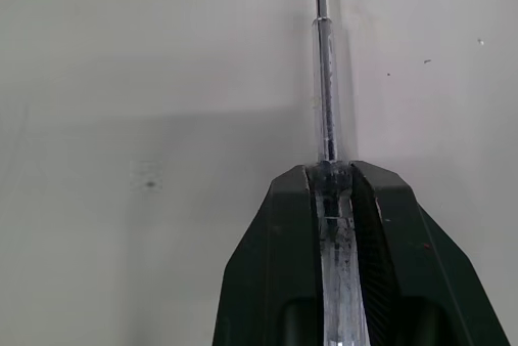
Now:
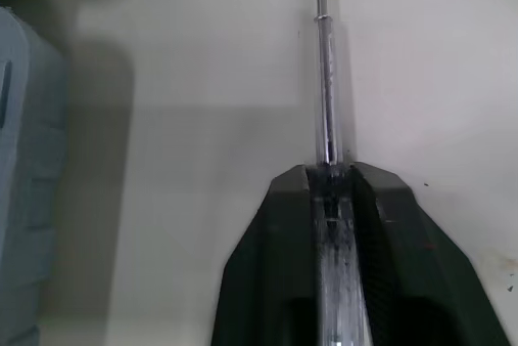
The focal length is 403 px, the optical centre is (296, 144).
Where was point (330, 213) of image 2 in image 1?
moved
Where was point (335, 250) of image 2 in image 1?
moved
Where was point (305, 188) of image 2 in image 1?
on the gripper
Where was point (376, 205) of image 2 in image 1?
on the gripper
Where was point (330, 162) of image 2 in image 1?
moved
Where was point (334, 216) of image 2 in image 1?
moved
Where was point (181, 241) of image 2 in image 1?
out of view
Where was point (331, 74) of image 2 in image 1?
moved
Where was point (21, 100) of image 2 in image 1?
out of view
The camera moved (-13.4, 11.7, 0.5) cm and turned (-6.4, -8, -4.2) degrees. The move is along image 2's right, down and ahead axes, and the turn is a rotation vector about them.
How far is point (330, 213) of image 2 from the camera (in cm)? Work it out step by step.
Same point in image 1: it moved, so can't triangulate
Depth ≈ 9.8 cm
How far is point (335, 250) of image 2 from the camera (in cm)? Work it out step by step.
Same point in image 1: it moved, so can't triangulate
Depth ≈ 9.7 cm
